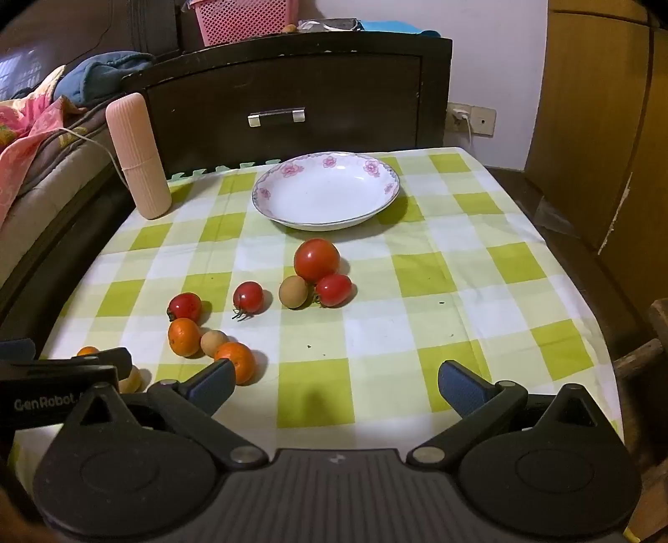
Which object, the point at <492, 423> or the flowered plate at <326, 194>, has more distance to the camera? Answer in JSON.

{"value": "flowered plate at <326, 194>"}

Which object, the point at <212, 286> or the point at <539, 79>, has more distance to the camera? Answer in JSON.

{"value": "point at <539, 79>"}

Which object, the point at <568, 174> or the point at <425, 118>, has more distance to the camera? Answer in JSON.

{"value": "point at <568, 174>"}

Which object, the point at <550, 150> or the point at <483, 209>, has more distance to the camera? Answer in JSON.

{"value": "point at <550, 150>"}

